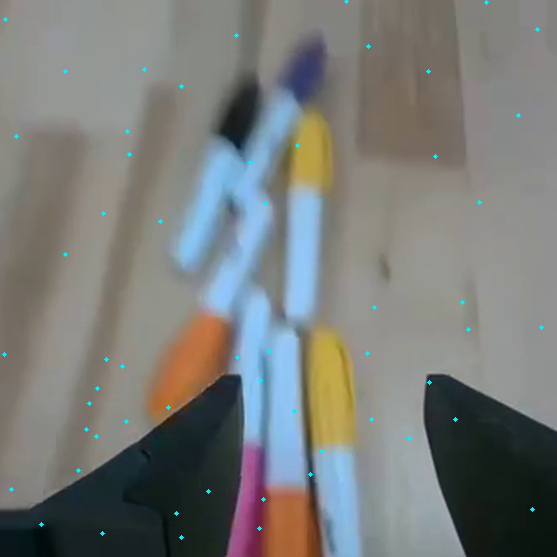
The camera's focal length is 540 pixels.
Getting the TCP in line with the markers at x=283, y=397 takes 1.0 cm to the left and 3.0 cm down.
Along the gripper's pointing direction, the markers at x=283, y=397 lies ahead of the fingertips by 4.7 cm.
